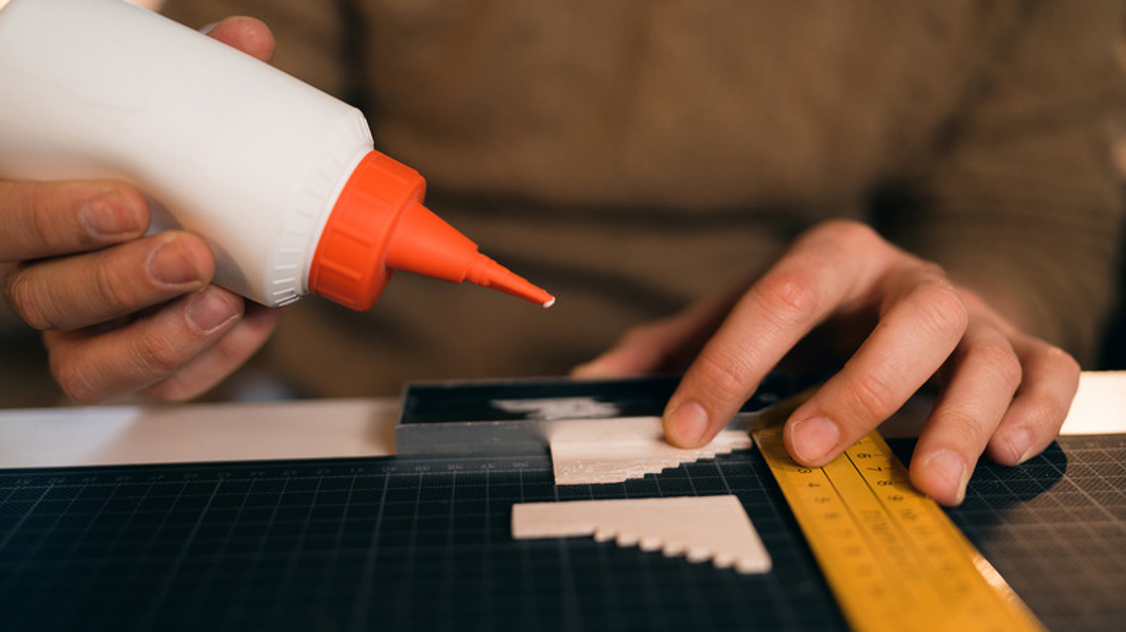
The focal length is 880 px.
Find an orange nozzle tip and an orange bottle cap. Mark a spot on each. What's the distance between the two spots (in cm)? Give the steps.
Orange nozzle tip: pixel (505, 282), depth ≈ 26.4 cm
Orange bottle cap: pixel (396, 241), depth ≈ 24.8 cm
Difference in the image plane ≈ 3.2 cm
Depth difference = 26.4 - 24.8 = 1.6 cm
Total distance = √(difference in the image plane² + depth difference²) = √(3.2² + 1.6²) = 3.6 cm
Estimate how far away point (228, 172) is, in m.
0.23
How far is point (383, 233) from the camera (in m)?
0.24
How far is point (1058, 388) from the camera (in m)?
0.30
